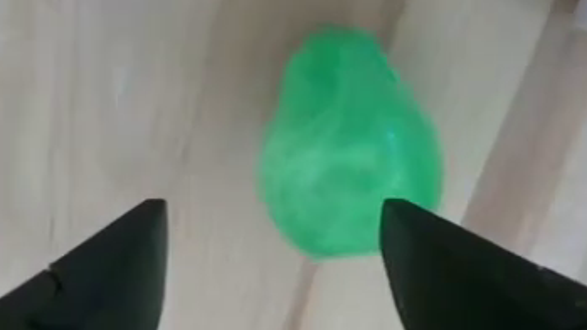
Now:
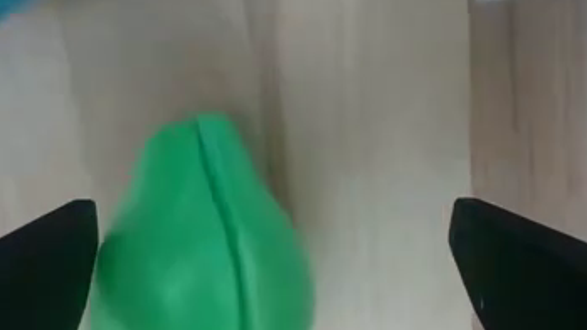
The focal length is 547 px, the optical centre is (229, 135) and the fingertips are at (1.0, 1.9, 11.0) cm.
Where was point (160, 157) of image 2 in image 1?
[312, 63]
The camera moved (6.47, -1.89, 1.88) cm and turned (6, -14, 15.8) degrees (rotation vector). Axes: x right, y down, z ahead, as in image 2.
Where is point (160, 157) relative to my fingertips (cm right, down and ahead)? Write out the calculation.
Match in image 1: (312, 63)
Lens distortion: small
Corrected for the turn = (312, 63) rotated by (-6, 14, -15.8) degrees = (437, 77)
Disparity in x = 437 − 160 = 277 px
Pixels from centre = 437 − 229 = 208 px
Depth = (focal length × move right − pixels from centre × move ahead) / disparity = (547 × 6.47 − 208 × 1.88) / 277 = (3539.09 − 391.04) / 277 = 3148.05 / 277 = 11.4 cm
Right of the camera = (x − centre x) × depth / focal length = (160 − 229) × 11.4 / 547 = -1.4 cm
Down from the camera = (y − centre y) × depth / focal length = (157 − 135) × 11.4 / 547 = 0.5 cm
Offset = (right, down, depth) − fingertips = (-1.4, 0.5, 11.4) − (1.0, 1.9, 11.0) = (-2.4, -1.4, 0.4) cm
Would closing now pinch that exact spot? maybe
